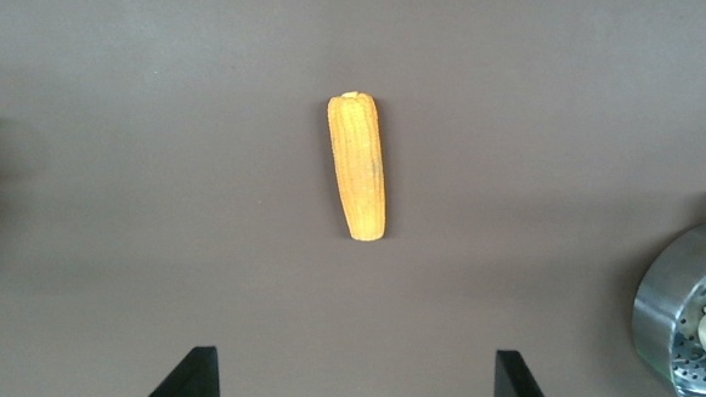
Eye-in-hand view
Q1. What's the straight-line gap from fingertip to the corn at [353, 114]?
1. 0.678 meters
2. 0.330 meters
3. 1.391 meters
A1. 2

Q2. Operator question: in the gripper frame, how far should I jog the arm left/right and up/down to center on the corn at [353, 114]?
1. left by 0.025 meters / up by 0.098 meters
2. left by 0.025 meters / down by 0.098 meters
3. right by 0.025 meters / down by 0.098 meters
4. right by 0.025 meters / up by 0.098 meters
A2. 1

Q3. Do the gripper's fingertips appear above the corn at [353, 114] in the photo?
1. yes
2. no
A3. 2

